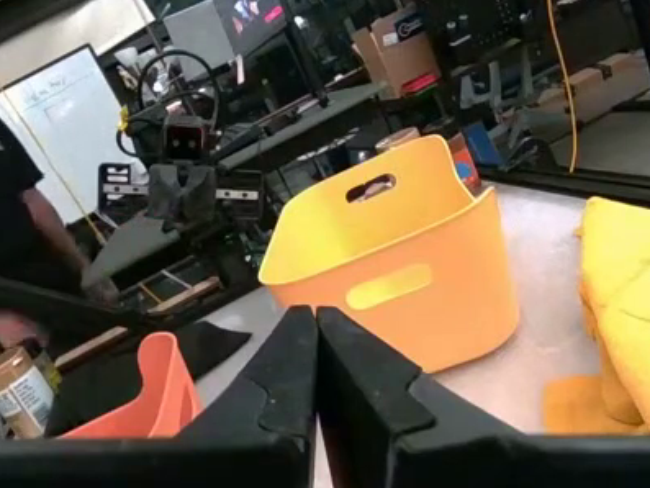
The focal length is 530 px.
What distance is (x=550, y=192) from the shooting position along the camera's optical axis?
24.73 inches

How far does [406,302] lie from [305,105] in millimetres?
1101

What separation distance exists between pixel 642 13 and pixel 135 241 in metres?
2.886

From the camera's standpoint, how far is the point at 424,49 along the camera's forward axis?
2.556 m

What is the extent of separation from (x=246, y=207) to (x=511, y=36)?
2386mm

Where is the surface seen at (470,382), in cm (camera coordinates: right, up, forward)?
(10.2, -9.8, 39.1)

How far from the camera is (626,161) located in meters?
2.651

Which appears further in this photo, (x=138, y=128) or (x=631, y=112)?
(x=631, y=112)

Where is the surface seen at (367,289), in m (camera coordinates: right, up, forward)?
(0.029, -0.032, 0.391)

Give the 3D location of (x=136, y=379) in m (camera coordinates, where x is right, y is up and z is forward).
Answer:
(-0.215, -0.154, 0.586)

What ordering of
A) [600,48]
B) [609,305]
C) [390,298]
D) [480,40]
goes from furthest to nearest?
1. [600,48]
2. [480,40]
3. [390,298]
4. [609,305]

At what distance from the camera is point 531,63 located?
3.087 m

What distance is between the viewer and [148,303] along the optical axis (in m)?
0.906

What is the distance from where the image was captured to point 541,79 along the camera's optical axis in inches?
124.17

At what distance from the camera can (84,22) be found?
3.581 meters

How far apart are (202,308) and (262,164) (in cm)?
50.2

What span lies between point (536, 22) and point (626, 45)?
100.0cm

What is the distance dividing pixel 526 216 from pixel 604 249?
18.7 centimetres

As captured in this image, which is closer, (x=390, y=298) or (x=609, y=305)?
(x=609, y=305)

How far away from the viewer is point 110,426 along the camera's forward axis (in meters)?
0.425

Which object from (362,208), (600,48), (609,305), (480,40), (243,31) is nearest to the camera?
(609,305)

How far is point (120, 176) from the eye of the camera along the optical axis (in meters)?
0.569

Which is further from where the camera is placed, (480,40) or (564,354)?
(480,40)
